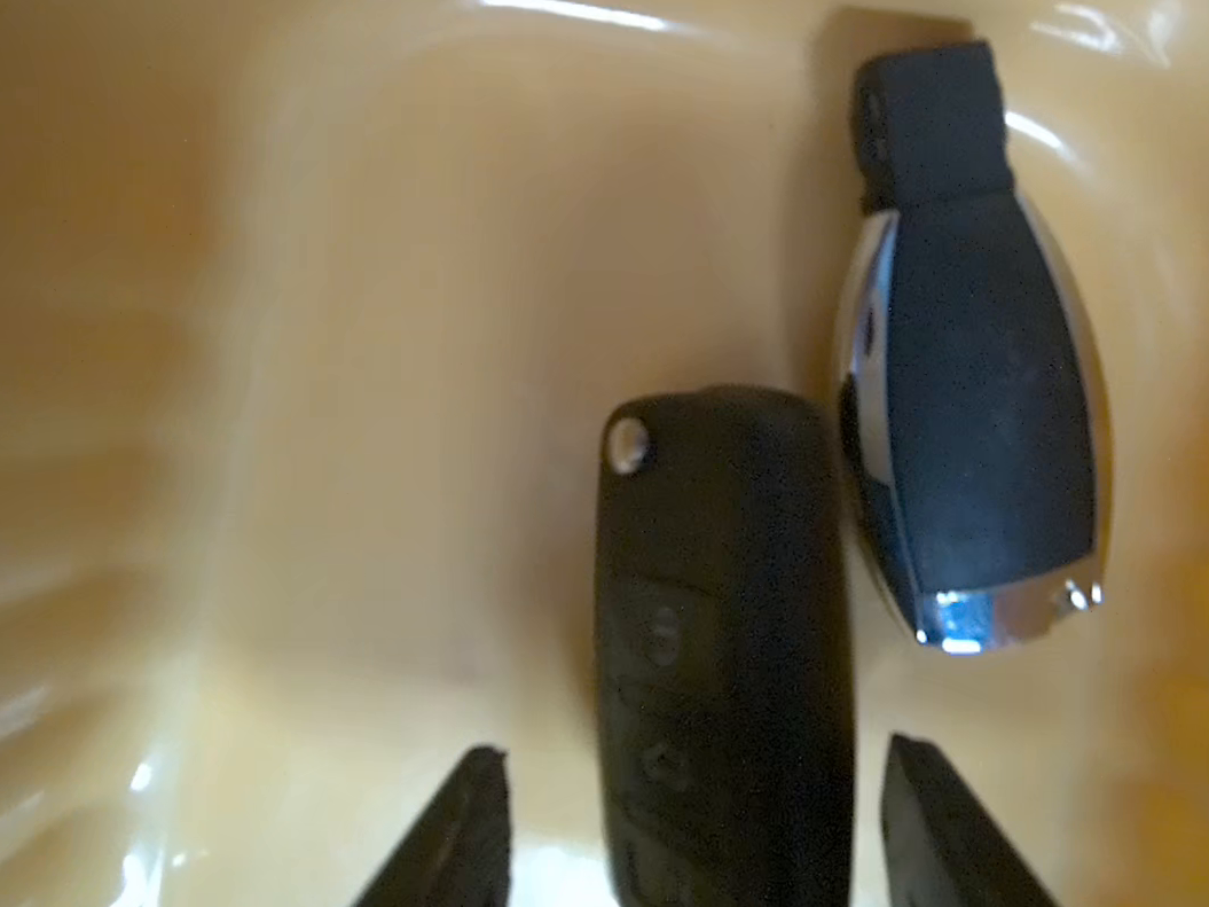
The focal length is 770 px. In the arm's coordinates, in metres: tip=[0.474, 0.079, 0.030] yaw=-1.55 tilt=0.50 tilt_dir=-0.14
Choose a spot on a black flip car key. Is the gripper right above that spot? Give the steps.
Black flip car key: at (719, 658)
Spot straight below the gripper: (686, 779)
Offset right in the picture: about 0.002 m
Offset up in the picture: about 0.018 m
Picture right, in the arm's axes = (cos(yaw), sin(yaw)) = (cos(-1.55), sin(-1.55)) = (0.021, -1.000)
Picture up, in the arm's axes = (-sin(yaw), cos(yaw)) = (1.000, 0.021)
Move = offset right * picture right + offset up * picture up = 0.002 * (0.021, -1.000) + 0.018 * (1.000, 0.021) = (0.018, -0.002) m
New position = tip + move = (0.474, 0.079) + (0.018, -0.002) = (0.492, 0.077) m
Length of the move = sqrt(0.018^2 + (-0.002)^2) = 0.018 m
Lined up (within 0.02 m)? 0.018 < 0.02, so yes
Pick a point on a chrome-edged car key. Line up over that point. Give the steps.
Chrome-edged car key: at (975, 408)
Spot straight below the gripper: (686, 779)
Offset right in the picture: about 0.037 m
Offset up in the picture: about 0.042 m
Picture right, in the arm's axes = (cos(yaw), sin(yaw)) = (cos(-1.55), sin(-1.55)) = (0.021, -1.000)
Picture up, in the arm's axes = (-sin(yaw), cos(yaw)) = (1.000, 0.021)
Move = offset right * picture right + offset up * picture up = 0.037 * (0.021, -1.000) + 0.042 * (1.000, 0.021) = (0.043, -0.036) m
New position = tip + move = (0.474, 0.079) + (0.043, -0.036) = (0.517, 0.043) m
Length of the move = sqrt(0.043^2 + (-0.036)^2) = 0.056 m
Lined up to begin with (within 0.02 m)? 0.056 >= 0.02, so no
